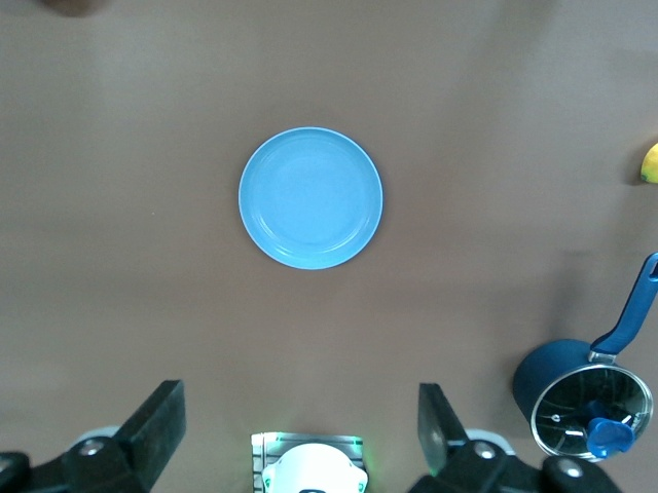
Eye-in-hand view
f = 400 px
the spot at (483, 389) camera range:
0.655 m.
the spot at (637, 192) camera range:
0.560 m.
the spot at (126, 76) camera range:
0.529 m.
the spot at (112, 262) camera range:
0.603 m.
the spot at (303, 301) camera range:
0.616 m.
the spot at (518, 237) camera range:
0.582 m.
